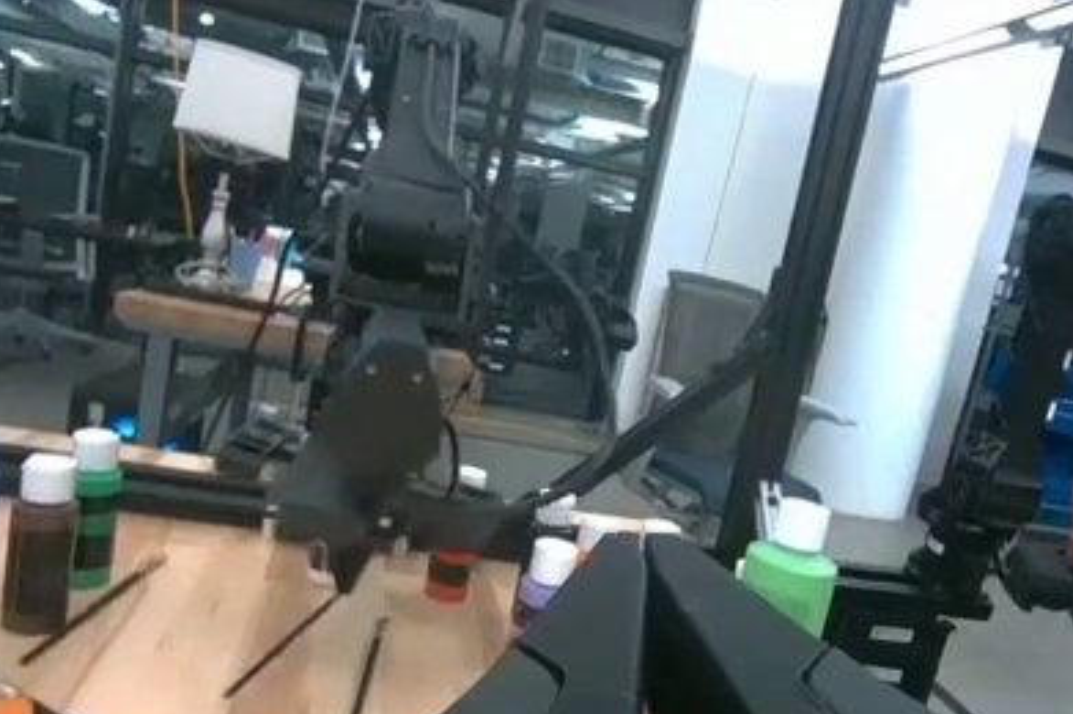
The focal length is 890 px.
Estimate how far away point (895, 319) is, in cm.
461.1
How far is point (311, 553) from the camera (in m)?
0.655
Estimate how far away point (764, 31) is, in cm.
483.1
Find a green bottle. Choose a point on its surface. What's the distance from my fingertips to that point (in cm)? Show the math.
Where the fingertips would meet: pixel (658, 568), depth ≈ 11.0 cm
Green bottle: pixel (91, 443), depth ≈ 55.9 cm
Forward = object depth − fingertip depth = 55.9 − 11.0 = 44.9 cm
Right of the fingertips ≈ -31.7 cm
Down from the fingertips ≈ 0.1 cm
Straight-line distance = √(forward² + right² + down²) = √(44.9² + (-31.7)² + 0.1²) = 55.0 cm
